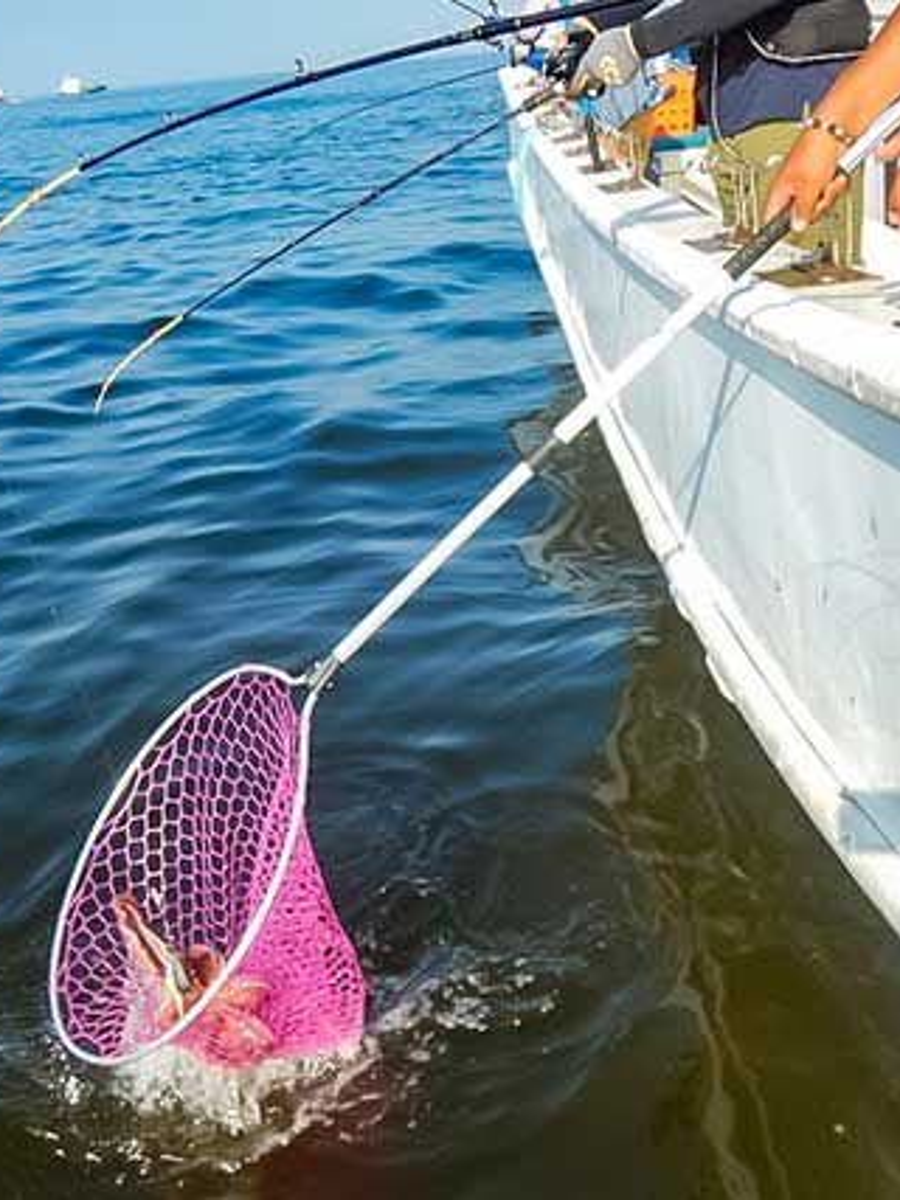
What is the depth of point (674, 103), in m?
5.020
